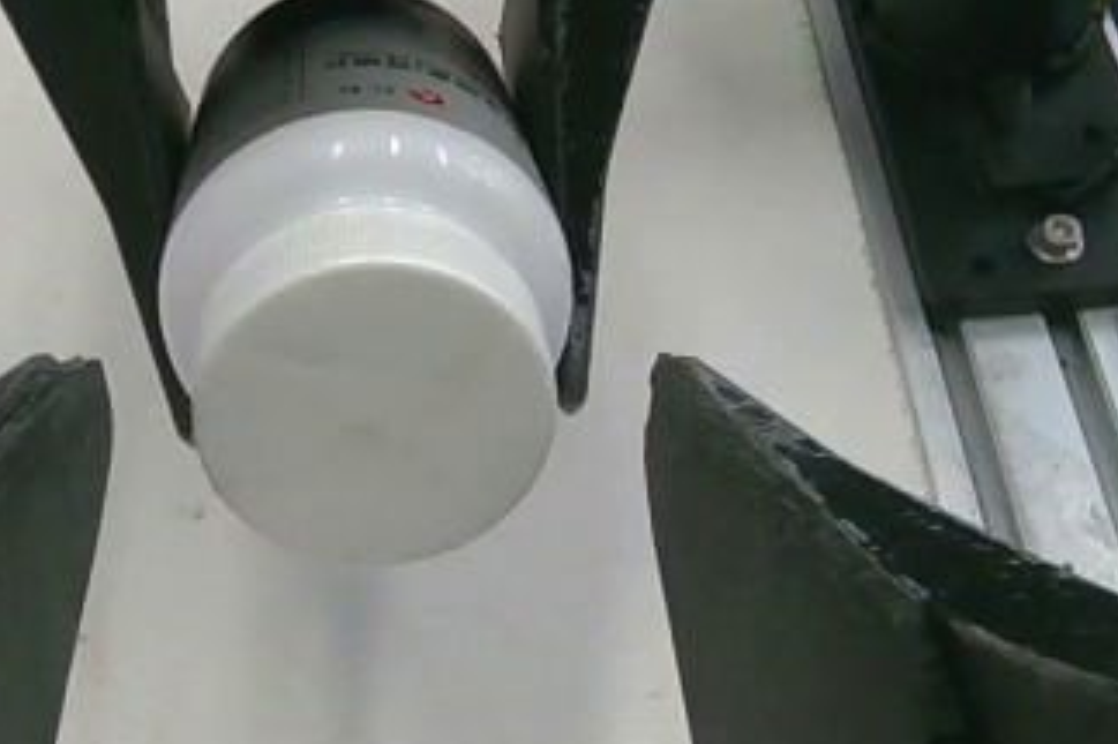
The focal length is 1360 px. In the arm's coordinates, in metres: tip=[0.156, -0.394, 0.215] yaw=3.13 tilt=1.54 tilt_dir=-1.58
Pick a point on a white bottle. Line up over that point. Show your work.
White bottle: pixel (361, 275)
Where the gripper would land: (369, 392)
Error right in the picture ≈ 0.002 m
Error up in the picture ≈ 0.002 m
Picture right, in the arm's axes = (cos(yaw), sin(yaw)) = (cos(3.13), sin(3.13)) = (-1.000, 0.012)
Picture up, in the arm's axes = (-sin(yaw), cos(yaw)) = (-0.012, -1.000)
Move = error right × picture right + error up × picture up = 0.002 × (-1.000, 0.012) + 0.002 × (-0.012, -1.000) = (-0.002, -0.002) m
Target = tip + move = (0.156, -0.394) + (-0.002, -0.002) = (0.154, -0.396) m
Distance to move = √((-0.002)² + (-0.002)²) = 0.003 m
Lined up already (within 0.02 m)? 0.003 < 0.02, so yes
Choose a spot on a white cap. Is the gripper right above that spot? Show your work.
White cap: pixel (379, 403)
Where the gripper would land: (369, 392)
Error right in the picture ≈ 0.002 m
Error up in the picture ≈ -0.005 m
Picture right, in the arm's axes = (cos(yaw), sin(yaw)) = (cos(3.13), sin(3.13)) = (-1.000, 0.012)
Picture up, in the arm's axes = (-sin(yaw), cos(yaw)) = (-0.012, -1.000)
Move = error right × picture right + error up × picture up = 0.002 × (-1.000, 0.012) + (-0.005) × (-0.012, -1.000) = (-0.002, 0.005) m
Target = tip + move = (0.156, -0.394) + (-0.002, 0.005) = (0.154, -0.389) m
Distance to move = √((-0.002)² + 0.005²) = 0.005 m
Lined up (within 0.02 m)? 0.005 < 0.02, so yes
